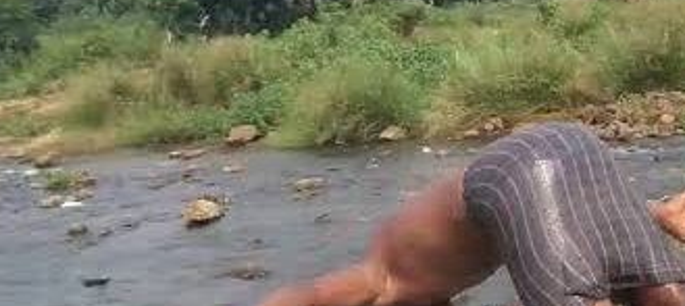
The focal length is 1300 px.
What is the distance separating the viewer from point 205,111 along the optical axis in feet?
69.3

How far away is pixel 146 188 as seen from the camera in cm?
1621

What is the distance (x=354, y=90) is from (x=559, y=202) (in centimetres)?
1367

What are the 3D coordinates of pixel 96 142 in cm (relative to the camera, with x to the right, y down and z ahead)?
(-398, -17, 2143)

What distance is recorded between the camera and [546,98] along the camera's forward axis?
17.0 metres

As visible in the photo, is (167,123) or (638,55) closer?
(638,55)

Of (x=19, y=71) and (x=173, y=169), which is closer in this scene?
(x=173, y=169)

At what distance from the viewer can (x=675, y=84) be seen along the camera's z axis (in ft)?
55.0

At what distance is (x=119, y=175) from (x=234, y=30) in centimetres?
1704

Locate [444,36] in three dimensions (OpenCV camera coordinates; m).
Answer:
(1.88, -2.14, 23.90)

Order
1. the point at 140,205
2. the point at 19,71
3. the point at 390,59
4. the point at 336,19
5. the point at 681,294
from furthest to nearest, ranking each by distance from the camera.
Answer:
the point at 19,71
the point at 336,19
the point at 390,59
the point at 140,205
the point at 681,294

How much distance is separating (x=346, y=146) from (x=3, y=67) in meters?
22.6

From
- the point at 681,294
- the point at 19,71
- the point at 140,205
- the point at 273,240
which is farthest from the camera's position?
the point at 19,71

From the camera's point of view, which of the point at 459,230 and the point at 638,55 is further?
the point at 638,55

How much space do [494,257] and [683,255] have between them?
3690 millimetres

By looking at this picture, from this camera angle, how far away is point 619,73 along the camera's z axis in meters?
16.9

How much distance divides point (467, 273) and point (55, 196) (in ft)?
41.5

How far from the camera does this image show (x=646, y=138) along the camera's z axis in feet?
47.4

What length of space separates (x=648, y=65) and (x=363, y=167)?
419cm

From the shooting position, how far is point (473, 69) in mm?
17327

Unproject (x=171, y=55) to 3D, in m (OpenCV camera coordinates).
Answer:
(-2.91, -1.67, 22.54)

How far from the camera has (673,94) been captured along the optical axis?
16149mm

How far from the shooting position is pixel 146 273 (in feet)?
37.2
